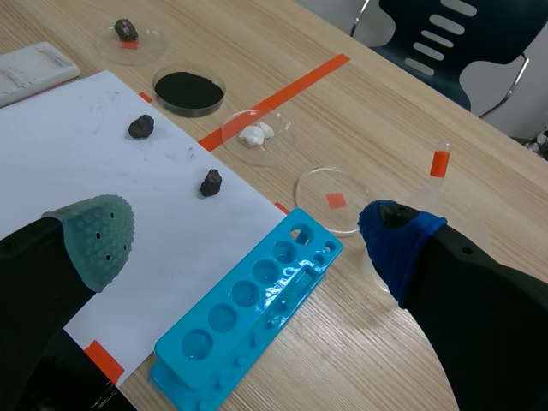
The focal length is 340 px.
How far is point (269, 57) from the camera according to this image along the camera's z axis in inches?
20.11

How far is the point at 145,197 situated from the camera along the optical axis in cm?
33.3

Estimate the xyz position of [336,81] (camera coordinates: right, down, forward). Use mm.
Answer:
(87, -188, 517)

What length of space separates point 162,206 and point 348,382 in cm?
23.5

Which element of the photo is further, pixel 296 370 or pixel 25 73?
pixel 25 73

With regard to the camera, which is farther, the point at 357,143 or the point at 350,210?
the point at 357,143

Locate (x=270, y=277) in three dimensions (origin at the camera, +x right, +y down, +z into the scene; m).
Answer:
(-0.007, 0.054, 0.243)

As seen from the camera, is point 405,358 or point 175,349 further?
point 405,358

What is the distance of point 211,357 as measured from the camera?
20.0cm

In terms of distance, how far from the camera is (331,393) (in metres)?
0.275

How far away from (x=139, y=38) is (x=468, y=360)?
1.732 feet

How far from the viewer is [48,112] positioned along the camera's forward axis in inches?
14.17

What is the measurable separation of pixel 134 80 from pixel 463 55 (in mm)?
1072

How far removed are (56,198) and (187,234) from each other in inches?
4.94

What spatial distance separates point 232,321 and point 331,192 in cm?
21.6

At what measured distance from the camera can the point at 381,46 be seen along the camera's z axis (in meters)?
1.200

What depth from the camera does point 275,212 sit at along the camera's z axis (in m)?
0.358

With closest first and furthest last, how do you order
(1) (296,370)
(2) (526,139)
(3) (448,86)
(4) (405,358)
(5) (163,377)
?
(5) (163,377), (1) (296,370), (4) (405,358), (3) (448,86), (2) (526,139)

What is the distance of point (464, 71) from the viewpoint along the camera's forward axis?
112.0 cm

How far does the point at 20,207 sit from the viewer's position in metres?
0.298

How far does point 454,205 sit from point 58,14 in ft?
1.831

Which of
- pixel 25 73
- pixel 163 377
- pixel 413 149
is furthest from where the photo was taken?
pixel 413 149

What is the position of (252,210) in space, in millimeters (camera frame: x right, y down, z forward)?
(-29, 7, 354)
